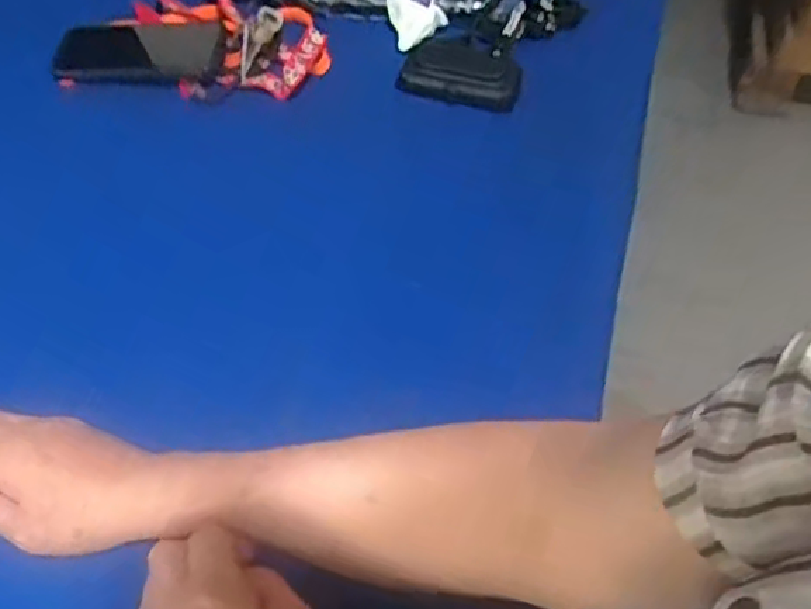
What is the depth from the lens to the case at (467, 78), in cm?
75.4
